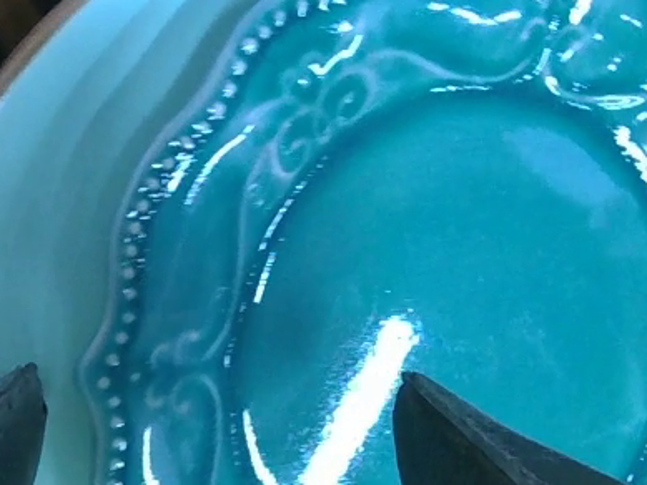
### Is the point at column 624, row 127 farther from the camera than the point at column 433, row 401?
yes

### depth from camera for the point at column 278, row 57
approx. 0.143 m

### At what distance from the camera does the point at column 251, row 206 appear?
approx. 0.148 m

### Is the point at column 123, row 288 in excess of 0.08 m from the lens?
yes

### how far away is the point at column 152, row 52 from the camera in this shot
approx. 0.139 m

### What's the range from the camera to the point at column 100, row 73?
approx. 0.133 m

### Find the distance between the point at column 100, row 73 and the point at column 152, row 52.
approx. 0.012 m

### Could you work out the distance between the point at column 624, row 127 and the point at column 123, row 288?
approx. 0.134 m

